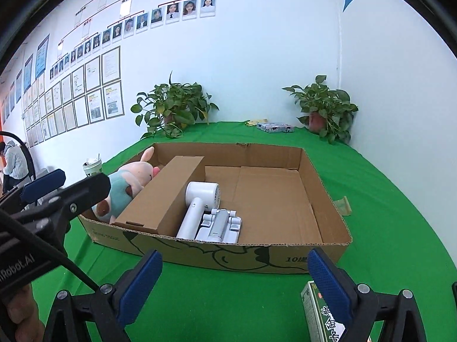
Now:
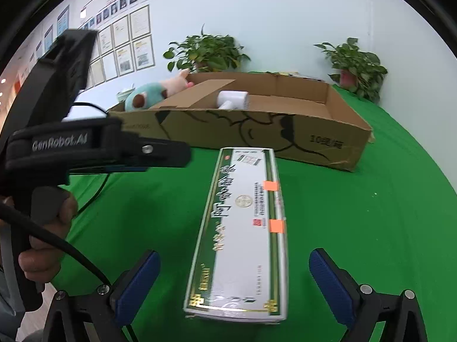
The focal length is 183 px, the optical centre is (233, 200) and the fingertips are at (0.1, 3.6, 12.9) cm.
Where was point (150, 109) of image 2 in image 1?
[116, 226]
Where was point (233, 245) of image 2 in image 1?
out of view
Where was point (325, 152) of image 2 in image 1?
[302, 265]
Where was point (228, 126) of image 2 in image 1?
[201, 253]
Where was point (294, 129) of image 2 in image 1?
[269, 255]
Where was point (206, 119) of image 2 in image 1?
[177, 246]
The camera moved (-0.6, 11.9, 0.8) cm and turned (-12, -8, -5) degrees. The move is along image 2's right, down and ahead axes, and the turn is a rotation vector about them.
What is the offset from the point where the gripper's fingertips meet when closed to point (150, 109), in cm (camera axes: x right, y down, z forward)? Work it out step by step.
In image 1: (116, 226)
Lens distortion: too large to triangulate
Depth ≈ 24.0 cm
Right of the camera ≈ -13.2 cm
Down from the camera ≈ -14.2 cm
Offset = (right, down, depth) − fingertips = (-13.2, -14.2, 24.0) − (0.1, 3.6, 12.9) = (-13.3, -17.8, 11.1) cm
Would closing now pinch that exact spot? no
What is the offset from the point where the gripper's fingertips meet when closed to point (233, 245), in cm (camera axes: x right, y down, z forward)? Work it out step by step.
In image 1: out of view, so can't triangulate
Depth ≈ 11.9 cm
Right of the camera ≈ 0.0 cm
Down from the camera ≈ 3.1 cm
Offset = (right, down, depth) − fingertips = (0.0, 3.1, 11.9) − (0.1, 3.6, 12.9) = (-0.1, -0.5, -1.0) cm
Would closing now pinch that exact spot? yes
